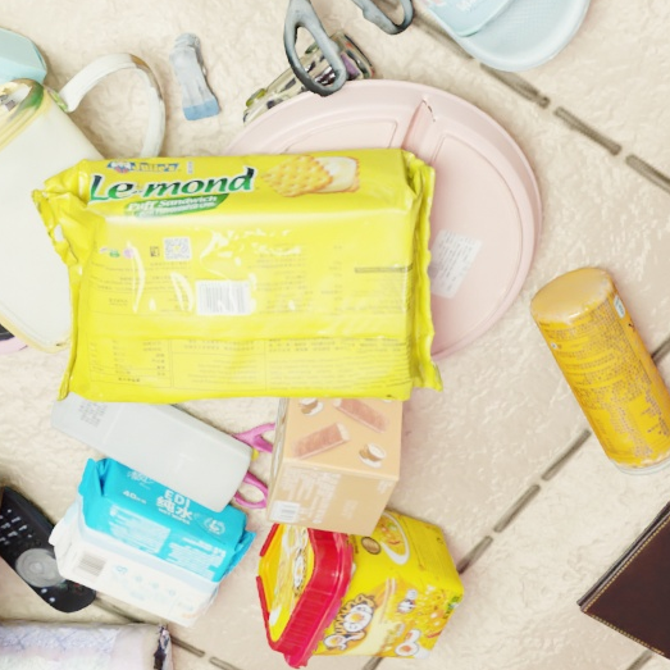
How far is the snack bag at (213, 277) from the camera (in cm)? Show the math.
Endpoints: (34, 202), (434, 192)
True size ≈ 24.6 cm
Size in the image = √((434 - 34)² + (202 - 192)²) = 400 px
Focal length ≈ 1180 px
Depth = focal length · true size / size in the image = 1180 · 24.6 / 400 = 72.6 cm
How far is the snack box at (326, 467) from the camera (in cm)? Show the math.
Endpoints: (274, 467), (400, 467)
True size ≈ 8.7 cm
Size in the image = 400 - 274 = 126 px
Depth = focal length · true size / size in the image = 1180 · 8.7 / 126 = 81.5 cm
